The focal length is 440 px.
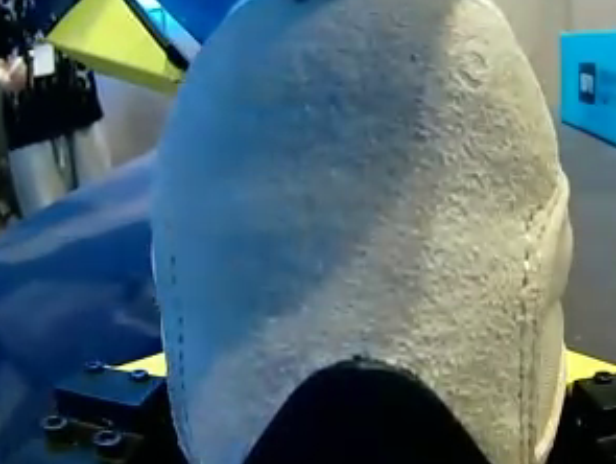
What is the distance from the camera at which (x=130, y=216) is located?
363 millimetres

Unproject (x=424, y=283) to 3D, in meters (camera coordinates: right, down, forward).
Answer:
(0.016, 0.007, 0.060)

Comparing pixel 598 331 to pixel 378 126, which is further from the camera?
pixel 598 331

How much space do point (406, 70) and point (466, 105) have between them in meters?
0.011

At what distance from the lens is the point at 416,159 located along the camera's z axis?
6.1cm

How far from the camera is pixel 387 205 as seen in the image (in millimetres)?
62

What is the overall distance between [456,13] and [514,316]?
0.049 metres

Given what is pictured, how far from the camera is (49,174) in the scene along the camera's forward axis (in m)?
1.388

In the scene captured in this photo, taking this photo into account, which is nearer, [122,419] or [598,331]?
[122,419]

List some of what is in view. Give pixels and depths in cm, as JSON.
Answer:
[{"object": "pale grey-and-white shoe", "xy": [366, 191], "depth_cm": 6.2}]

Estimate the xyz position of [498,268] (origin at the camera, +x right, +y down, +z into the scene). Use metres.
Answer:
(0.028, 0.006, 0.061)

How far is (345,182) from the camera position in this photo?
0.062 metres

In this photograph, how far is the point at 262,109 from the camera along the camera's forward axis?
0.214 feet

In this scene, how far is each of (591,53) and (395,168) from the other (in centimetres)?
56.9

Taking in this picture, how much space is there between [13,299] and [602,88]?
0.631 m

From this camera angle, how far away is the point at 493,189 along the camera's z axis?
0.204ft

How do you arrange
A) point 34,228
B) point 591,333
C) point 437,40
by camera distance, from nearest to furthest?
1. point 437,40
2. point 591,333
3. point 34,228

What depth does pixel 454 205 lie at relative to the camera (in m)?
0.061
